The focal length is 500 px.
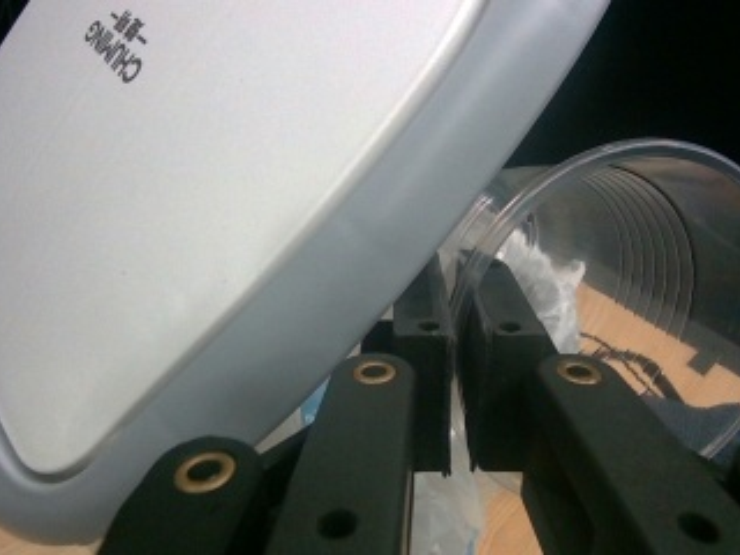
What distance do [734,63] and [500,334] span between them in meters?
1.076

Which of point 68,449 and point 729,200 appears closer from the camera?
point 68,449

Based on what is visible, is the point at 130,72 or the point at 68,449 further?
the point at 130,72

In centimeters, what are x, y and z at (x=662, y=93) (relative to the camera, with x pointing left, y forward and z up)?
(-59.2, 97.6, 37.2)

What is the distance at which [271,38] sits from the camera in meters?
0.091

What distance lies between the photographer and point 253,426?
77mm

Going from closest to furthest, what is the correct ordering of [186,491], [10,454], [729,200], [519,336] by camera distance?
[186,491]
[519,336]
[10,454]
[729,200]

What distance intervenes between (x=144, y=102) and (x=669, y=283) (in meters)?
0.168

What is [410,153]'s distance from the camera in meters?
0.072

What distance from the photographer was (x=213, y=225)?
0.085m

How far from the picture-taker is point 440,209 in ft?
0.242

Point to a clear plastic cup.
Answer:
(650, 287)

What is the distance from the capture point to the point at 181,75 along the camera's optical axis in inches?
4.05

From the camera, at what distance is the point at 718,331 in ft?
0.525

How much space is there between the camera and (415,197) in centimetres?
7.3

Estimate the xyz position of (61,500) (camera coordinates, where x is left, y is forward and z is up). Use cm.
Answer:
(5.3, 8.9, -3.8)

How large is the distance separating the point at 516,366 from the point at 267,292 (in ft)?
0.132
